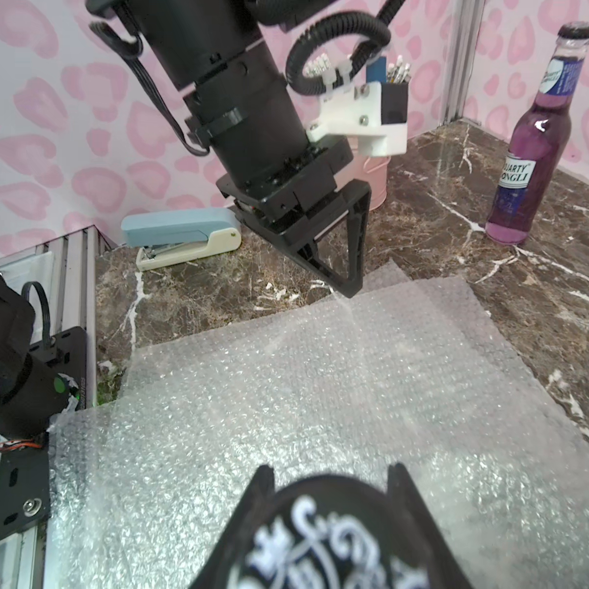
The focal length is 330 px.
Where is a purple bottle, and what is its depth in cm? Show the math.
Location: (543, 127)
Edge pixels: (518, 121), (566, 142)
Size in pixels = √((566 − 518)² + (142 − 121)²) = 52 px
Actual size ≈ 5.1 cm
Distance = focal length × actual size / size in pixels = 330 × 5.1 / 52 = 32.4 cm
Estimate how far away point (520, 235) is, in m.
0.419
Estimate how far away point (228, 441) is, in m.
0.306
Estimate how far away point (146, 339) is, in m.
0.392
